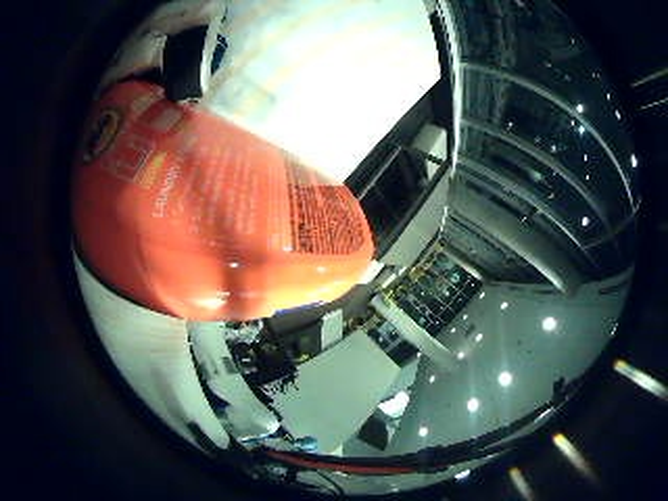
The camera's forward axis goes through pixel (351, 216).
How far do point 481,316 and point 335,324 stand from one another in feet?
12.945

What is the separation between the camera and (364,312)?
4.383 metres

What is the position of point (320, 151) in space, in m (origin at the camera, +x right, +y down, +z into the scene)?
(-0.079, -0.120, 0.340)

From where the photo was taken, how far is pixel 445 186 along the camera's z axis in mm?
1317

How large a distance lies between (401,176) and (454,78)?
4.421 ft

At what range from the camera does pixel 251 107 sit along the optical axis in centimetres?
20.2

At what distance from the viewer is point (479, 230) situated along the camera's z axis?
3387 millimetres

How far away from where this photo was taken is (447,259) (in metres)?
4.655

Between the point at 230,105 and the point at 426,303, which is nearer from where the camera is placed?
the point at 230,105

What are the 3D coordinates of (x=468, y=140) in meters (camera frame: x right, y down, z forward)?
(2.251, -1.275, 2.600)

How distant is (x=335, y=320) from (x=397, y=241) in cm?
286.9

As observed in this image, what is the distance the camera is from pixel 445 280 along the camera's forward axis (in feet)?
14.402

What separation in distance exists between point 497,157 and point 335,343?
4.925 meters

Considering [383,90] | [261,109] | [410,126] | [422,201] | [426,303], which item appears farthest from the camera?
[426,303]

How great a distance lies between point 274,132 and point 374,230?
1.992 meters

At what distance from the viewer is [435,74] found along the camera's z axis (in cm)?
45.6

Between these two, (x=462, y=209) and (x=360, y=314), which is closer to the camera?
(x=462, y=209)

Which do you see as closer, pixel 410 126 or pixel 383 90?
pixel 383 90

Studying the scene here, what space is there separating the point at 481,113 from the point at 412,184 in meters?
1.767

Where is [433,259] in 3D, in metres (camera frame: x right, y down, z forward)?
(2.588, 1.843, 4.808)

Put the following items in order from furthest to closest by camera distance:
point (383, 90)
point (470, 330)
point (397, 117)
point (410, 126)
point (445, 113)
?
point (470, 330) → point (445, 113) → point (410, 126) → point (397, 117) → point (383, 90)

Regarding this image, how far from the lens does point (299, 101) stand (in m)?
0.251

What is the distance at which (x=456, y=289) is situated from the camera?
410.1 cm
